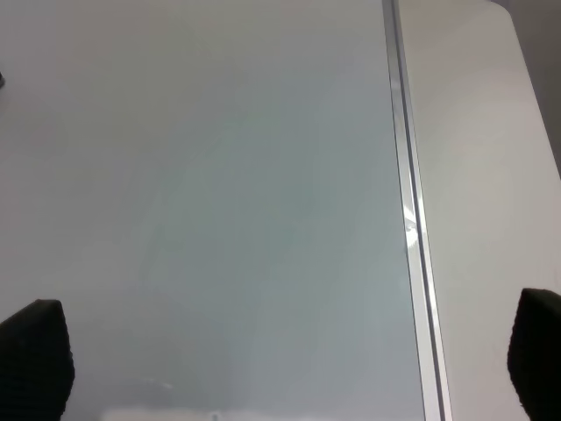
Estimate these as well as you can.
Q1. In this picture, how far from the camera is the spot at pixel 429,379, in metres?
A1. ~0.382 metres

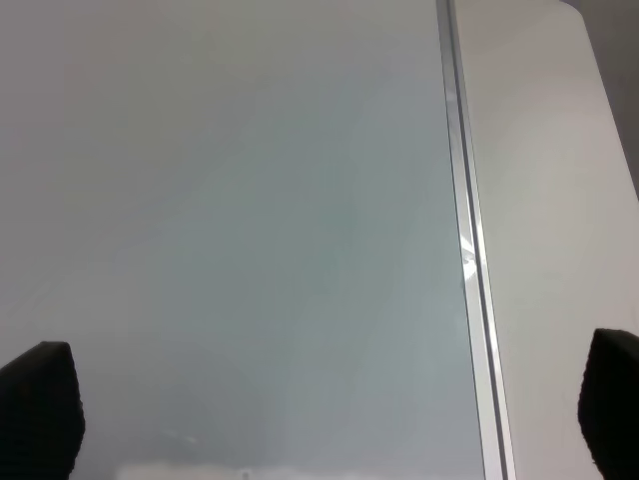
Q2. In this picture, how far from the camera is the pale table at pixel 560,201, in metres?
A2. ~0.478 metres

